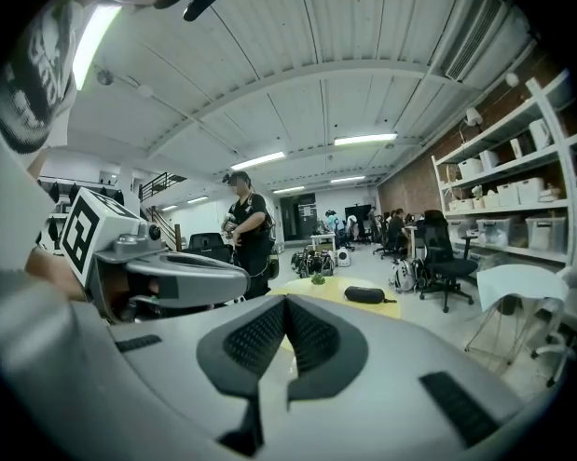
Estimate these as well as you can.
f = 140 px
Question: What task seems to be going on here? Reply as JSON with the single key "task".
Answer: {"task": "using a gripper near a yellow table with a dark pouch and a small green object on it"}

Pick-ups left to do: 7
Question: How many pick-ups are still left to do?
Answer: There are 7 pick-ups left to do.

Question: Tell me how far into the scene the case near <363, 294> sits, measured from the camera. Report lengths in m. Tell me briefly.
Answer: It's 0.50 m away.

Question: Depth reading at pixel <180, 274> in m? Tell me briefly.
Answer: The camera is 0.09 m from pixel <180, 274>.

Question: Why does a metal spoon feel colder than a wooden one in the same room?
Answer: Metal conducts heat away from your hand faster than wood does.

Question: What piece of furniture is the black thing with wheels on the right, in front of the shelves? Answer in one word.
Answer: Chair

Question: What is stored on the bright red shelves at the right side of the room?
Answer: The shelves on the right are white, not red, and they hold bins and other containers.

